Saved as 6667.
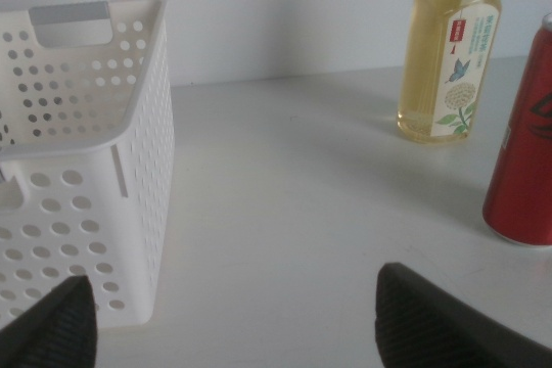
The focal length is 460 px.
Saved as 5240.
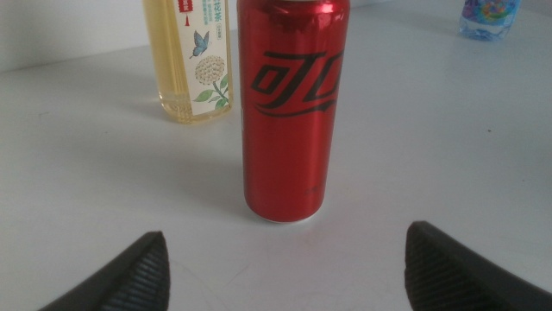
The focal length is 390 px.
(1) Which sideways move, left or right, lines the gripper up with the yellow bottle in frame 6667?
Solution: Right
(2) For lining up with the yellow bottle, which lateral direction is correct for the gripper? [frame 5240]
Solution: Left
